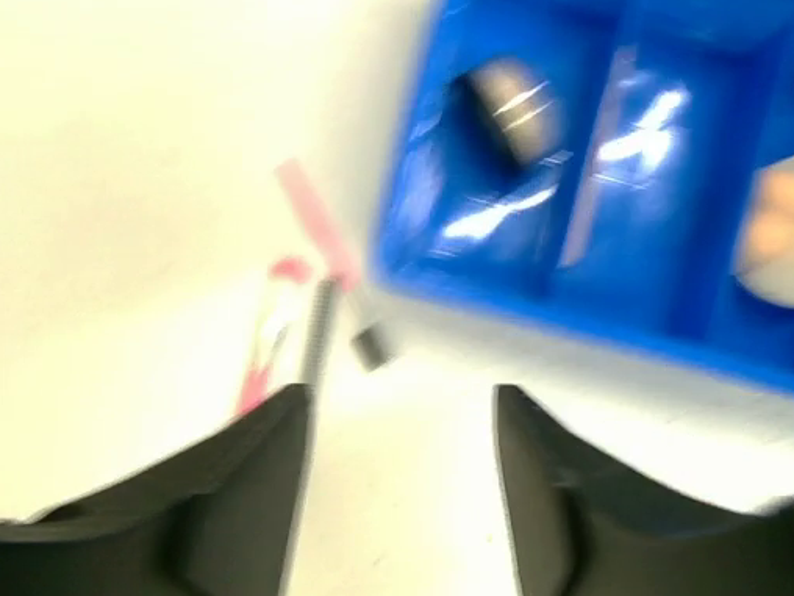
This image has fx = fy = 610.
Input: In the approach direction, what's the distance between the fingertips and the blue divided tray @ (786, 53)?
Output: about 214 mm
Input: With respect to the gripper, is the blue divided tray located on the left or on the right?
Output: right
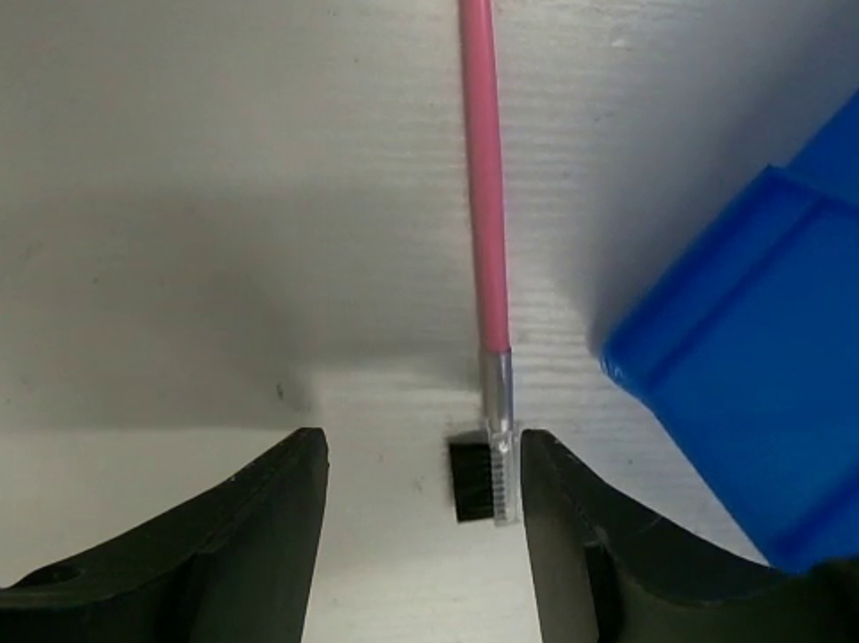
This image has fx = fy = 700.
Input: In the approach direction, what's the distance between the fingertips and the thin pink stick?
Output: about 38 mm
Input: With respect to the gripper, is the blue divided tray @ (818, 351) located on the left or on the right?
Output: right
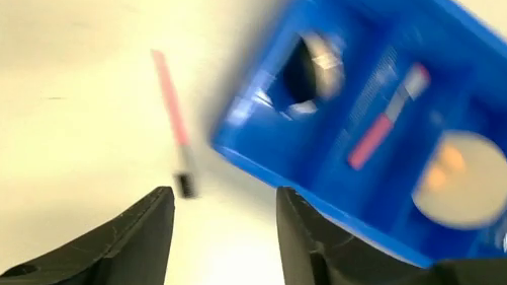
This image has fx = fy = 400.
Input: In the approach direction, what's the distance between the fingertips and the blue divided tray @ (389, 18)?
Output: about 220 mm
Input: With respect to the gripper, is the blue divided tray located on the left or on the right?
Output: right
